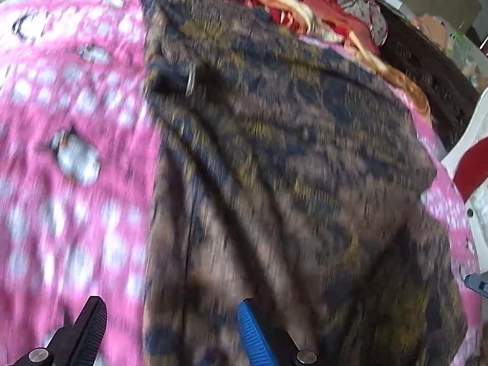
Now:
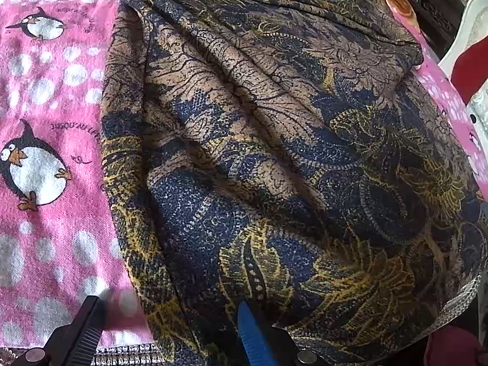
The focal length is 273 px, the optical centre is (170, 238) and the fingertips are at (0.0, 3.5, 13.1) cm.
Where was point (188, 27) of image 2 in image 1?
[229, 200]
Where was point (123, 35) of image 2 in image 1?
[165, 205]
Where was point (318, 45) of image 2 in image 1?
[347, 204]
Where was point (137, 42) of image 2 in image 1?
[179, 220]
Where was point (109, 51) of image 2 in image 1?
[151, 228]
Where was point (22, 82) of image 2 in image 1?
[56, 248]
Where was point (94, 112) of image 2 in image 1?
[136, 311]
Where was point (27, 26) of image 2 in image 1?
[57, 152]
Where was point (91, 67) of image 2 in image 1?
[131, 242]
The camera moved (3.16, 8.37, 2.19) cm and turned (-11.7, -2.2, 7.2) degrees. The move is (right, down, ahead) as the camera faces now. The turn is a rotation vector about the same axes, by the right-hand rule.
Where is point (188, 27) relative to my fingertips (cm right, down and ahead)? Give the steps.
Same point in image 1: (229, 200)
Lens distortion: too large to triangulate
Depth by eye ~ 15.7 cm
Right of the camera ~ 1.3 cm
Down from the camera ~ -15.5 cm
From the fingertips = (right, down, depth) - fingertips = (1.3, -15.5, 15.7) - (0.0, 3.5, 13.1) = (1.3, -19.0, 2.6) cm
Between the fingers? no
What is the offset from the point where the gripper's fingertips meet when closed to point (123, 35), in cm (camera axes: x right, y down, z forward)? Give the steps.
Same point in image 1: (165, 205)
Lens distortion: too large to triangulate
Depth by eye ~ 15.1 cm
Right of the camera ~ -3.3 cm
Down from the camera ~ -14.2 cm
From the fingertips = (right, down, depth) - fingertips = (-3.3, -14.2, 15.1) - (0.0, 3.5, 13.1) = (-3.3, -17.7, 2.0) cm
Between the fingers? no
